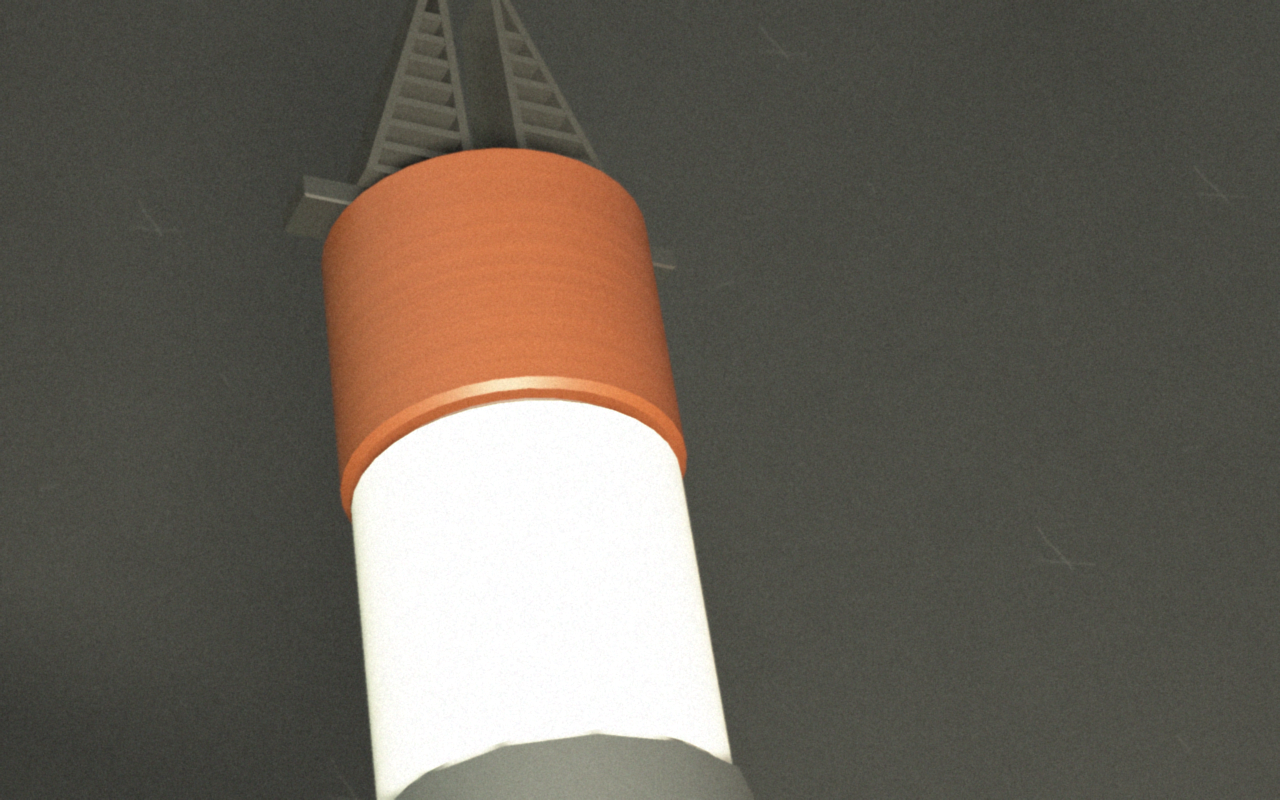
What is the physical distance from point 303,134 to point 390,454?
1.415m

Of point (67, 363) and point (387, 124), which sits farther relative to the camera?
point (67, 363)

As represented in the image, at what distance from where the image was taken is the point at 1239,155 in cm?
188.8

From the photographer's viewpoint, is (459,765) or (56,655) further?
(56,655)

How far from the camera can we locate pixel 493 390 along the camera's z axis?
513 millimetres

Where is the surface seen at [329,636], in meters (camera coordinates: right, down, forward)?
(-0.196, 0.149, 1.659)

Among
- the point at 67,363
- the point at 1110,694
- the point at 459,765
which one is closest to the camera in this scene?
the point at 459,765

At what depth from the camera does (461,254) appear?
53.1 cm

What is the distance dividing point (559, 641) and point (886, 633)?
1.194 m

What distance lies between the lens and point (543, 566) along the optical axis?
0.490 meters

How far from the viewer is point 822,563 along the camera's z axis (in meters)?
1.689

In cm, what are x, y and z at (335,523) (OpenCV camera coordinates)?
(-19.7, 8.0, 170.8)

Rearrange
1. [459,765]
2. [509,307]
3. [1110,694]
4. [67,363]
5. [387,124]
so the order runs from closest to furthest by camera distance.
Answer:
[459,765]
[509,307]
[387,124]
[1110,694]
[67,363]

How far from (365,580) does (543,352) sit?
0.186ft

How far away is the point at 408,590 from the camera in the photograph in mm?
498

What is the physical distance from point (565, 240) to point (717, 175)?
1350 millimetres

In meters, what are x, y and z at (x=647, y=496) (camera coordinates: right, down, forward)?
(0.001, 0.019, 0.511)

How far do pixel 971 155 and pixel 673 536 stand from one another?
1.411m

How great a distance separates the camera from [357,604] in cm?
167.2

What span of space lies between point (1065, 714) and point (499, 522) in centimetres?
117.6

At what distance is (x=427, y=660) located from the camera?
48.7cm

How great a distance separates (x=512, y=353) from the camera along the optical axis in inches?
20.33
